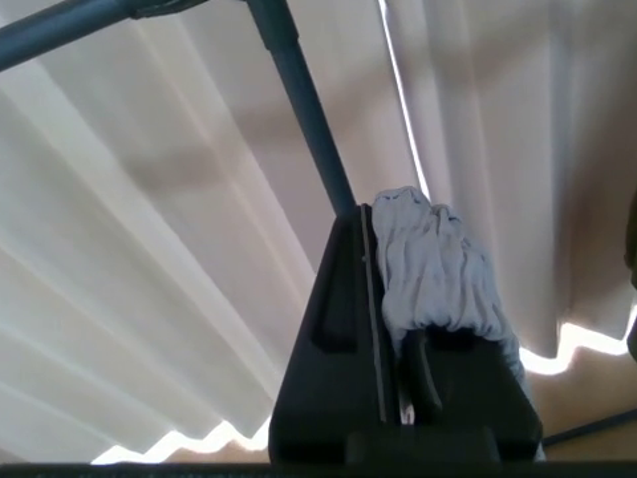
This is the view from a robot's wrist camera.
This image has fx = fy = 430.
* **point <158, 284> depth:** 72.4 centimetres
* **point <189, 163> depth:** 57.3 centimetres
* **point <499, 73> depth:** 50.4 centimetres
* **point <474, 55> depth:** 48.7 centimetres
* **point <414, 75> depth:** 49.8 centimetres
